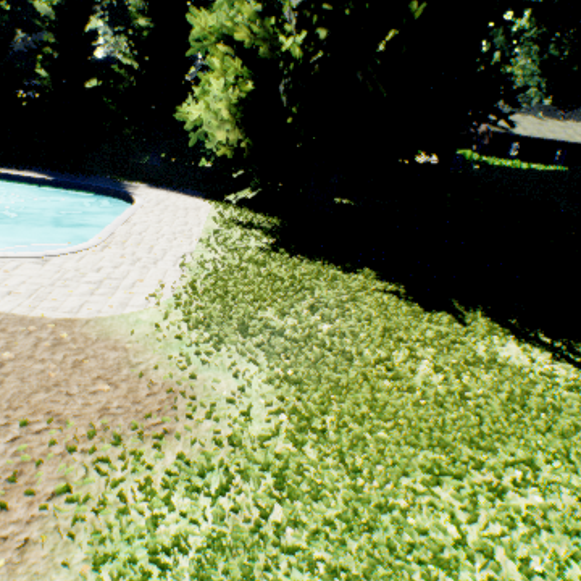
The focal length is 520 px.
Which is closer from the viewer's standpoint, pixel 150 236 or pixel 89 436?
pixel 89 436

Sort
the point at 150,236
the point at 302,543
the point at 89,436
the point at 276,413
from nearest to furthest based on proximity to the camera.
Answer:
the point at 302,543 < the point at 89,436 < the point at 276,413 < the point at 150,236

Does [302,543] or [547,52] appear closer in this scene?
[302,543]

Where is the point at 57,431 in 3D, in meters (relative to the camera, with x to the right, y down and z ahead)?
(-2.72, 1.64, 5.83)

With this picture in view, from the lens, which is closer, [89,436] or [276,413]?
[89,436]

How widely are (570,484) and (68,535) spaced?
5.83 m

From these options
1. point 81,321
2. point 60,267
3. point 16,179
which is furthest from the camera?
point 16,179

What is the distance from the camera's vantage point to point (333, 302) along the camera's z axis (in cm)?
1154

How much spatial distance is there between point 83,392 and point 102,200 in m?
14.8

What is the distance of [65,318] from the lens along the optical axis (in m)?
8.45

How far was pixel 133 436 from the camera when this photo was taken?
19.9 feet

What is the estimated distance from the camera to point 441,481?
6533 mm

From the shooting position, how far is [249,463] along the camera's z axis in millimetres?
6120

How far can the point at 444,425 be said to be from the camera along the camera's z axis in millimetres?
7745

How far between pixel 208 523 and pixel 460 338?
737 centimetres

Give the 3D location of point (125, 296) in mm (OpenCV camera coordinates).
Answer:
(-3266, 115, 9825)

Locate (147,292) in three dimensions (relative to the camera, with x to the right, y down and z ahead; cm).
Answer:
(-291, 5, 1020)

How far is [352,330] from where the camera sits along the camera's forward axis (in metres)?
10.3

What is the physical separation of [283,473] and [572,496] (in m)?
3.48

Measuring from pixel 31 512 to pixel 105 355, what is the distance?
122 inches

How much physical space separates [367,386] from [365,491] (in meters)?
2.40

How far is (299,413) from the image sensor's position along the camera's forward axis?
7.25 meters

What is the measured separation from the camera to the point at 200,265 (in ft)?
40.4
